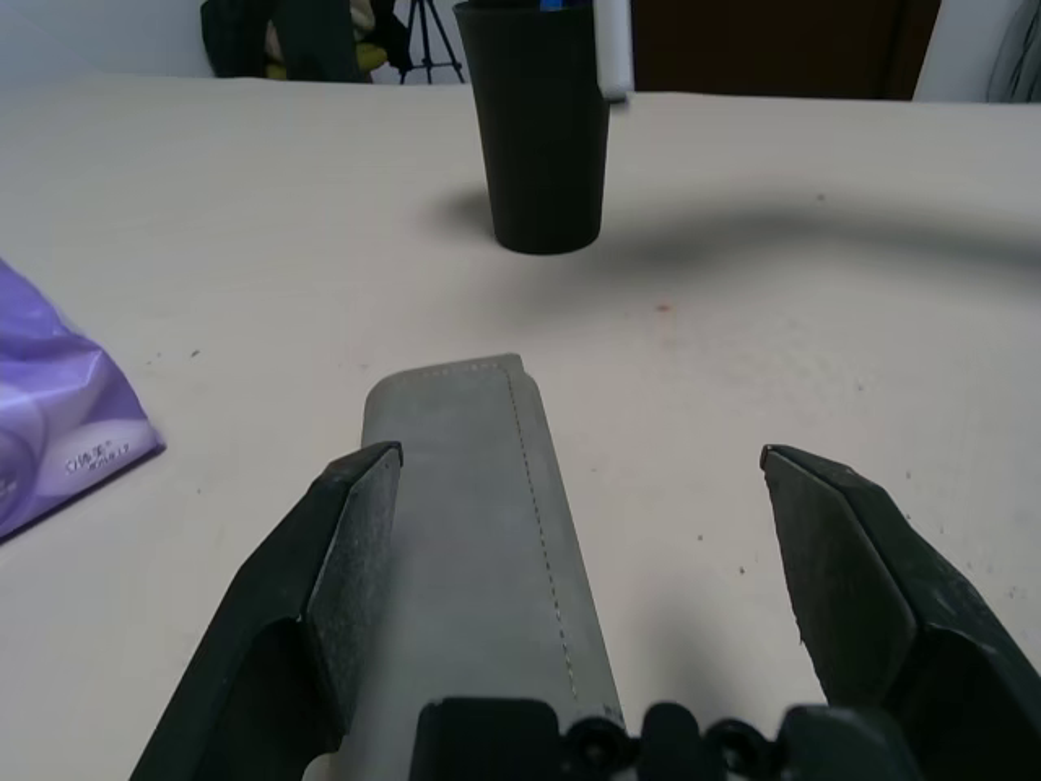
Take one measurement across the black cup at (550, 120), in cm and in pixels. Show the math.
Physical span ~ 6.3 cm
Opposite edges: (480, 132), (607, 111)
Span in the image = sqrt((607 - 480)**2 + (132 - 111)**2) = 129 px
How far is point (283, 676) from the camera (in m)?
0.08
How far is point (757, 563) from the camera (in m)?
0.18
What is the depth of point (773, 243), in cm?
34.0
